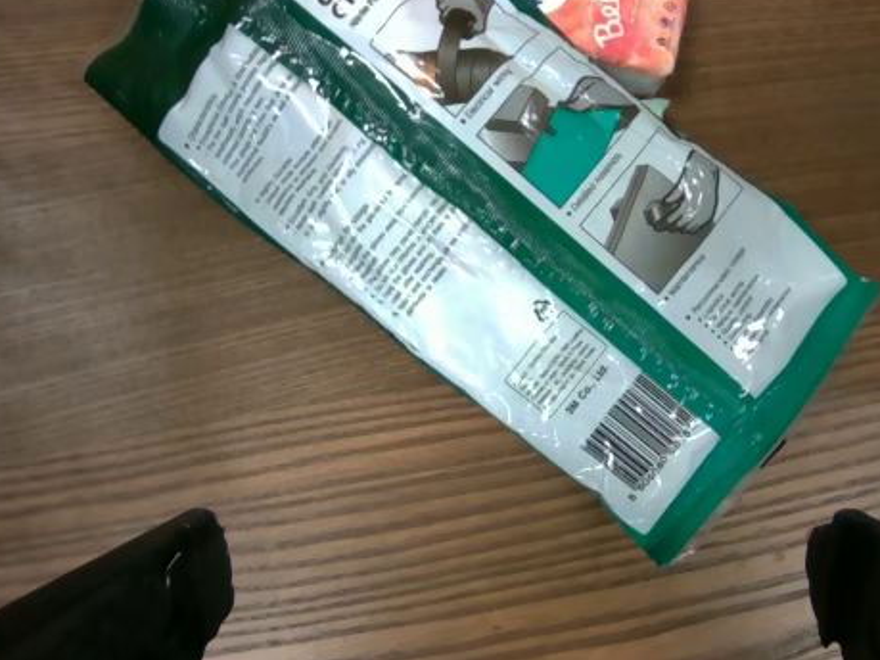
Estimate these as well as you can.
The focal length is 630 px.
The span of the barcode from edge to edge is 36 millimeters.
